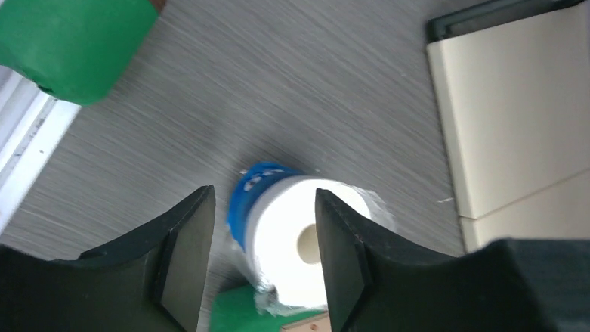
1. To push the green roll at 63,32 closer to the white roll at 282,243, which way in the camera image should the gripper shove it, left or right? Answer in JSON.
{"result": "right"}
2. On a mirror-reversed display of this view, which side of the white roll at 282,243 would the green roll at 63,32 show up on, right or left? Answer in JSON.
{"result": "right"}
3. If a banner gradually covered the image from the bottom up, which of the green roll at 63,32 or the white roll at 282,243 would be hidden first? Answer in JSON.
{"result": "the white roll"}
